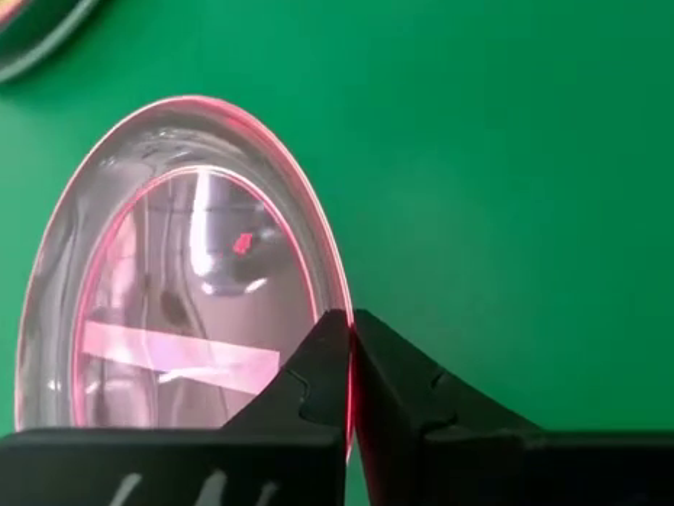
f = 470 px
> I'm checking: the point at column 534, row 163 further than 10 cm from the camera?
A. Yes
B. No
A
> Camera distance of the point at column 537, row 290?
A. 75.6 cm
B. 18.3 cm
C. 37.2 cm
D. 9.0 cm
B
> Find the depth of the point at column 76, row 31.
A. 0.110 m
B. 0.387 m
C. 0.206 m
B
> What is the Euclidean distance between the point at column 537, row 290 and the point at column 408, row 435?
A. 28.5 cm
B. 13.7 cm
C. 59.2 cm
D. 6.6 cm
B
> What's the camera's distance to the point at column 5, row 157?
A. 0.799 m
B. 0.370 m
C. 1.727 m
B
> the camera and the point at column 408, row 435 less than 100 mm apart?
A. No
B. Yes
B
